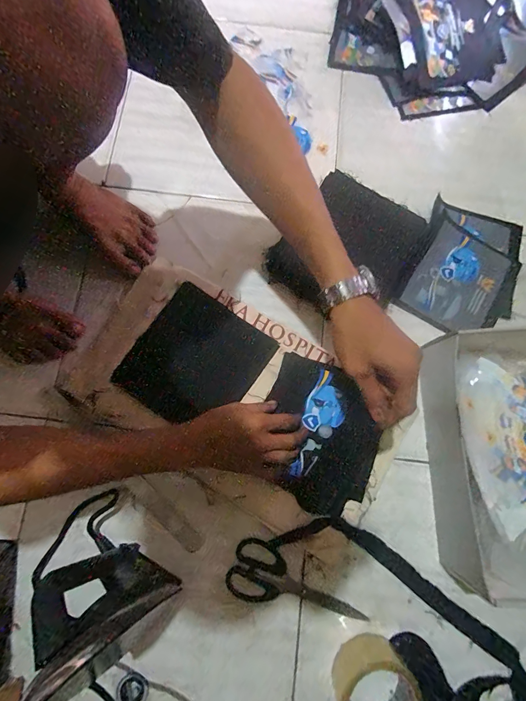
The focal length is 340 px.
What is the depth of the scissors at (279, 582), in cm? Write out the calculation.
Edges: (253, 538), (366, 621)
Physical size across the view ≈ 19.0 cm
Size in pixels = √((366 − 253)² + (621 − 538)²) = 140 px
Depth = focal length × physical size ÷ size in pixels = 340 × 19.0 ÷ 140 = 46.1 cm
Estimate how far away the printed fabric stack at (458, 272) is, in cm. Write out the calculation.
Edges: (490, 217), (443, 331)
Physical size across the view ≈ 20.3 cm
Size in pixels = √((490 − 443)² + (331 − 217)²) = 123 px
Depth = focal length × physical size ÷ size in pixels = 340 × 20.3 ÷ 123 = 56.1 cm
